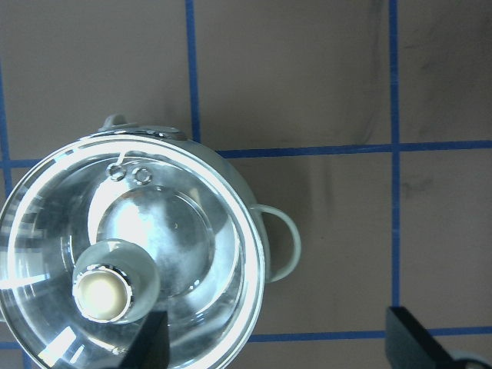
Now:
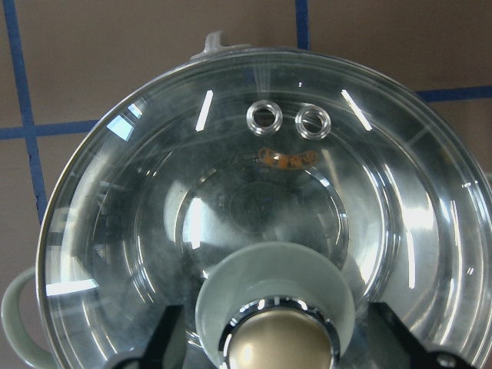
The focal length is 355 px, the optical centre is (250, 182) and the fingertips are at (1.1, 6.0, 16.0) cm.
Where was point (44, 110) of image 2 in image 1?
[17, 150]
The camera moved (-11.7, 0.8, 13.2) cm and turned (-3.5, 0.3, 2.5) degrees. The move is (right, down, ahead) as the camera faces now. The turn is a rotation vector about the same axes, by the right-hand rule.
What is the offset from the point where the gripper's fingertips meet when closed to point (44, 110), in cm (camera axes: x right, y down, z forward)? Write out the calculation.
In image 1: (17, 150)
Lens distortion: small
With the camera's turn undone = (17, 150) rotated by (3.5, -0.3, -2.5) degrees = (11, 138)
Disparity in x = 11 - 44 = -33 px
Pixels from centre = 11 - 250 = -239 px
Depth = (focal length · move right - pixels from centre · move ahead) / disparity = (355 · (-11.7) - (-239) · 13.2) / (-33) = (-4153.5 - (-3154.8)) / (-33) = -998.7 / (-33) = 30.3 cm
Right of the camera = (x - centre x) · depth / focal length = (44 - 250) · 30.3 / 355 = -17.6 cm
Down from the camera = (y - centre y) · depth / focal length = (110 - 182) · 30.3 / 355 = -6.1 cm
Offset = (right, down, depth) - fingertips = (-17.6, -6.1, 30.3) - (1.1, 6.0, 16.0) = (-18.7, -12.1, 14.3) cm
Would the fingertips close on that exact spot? no
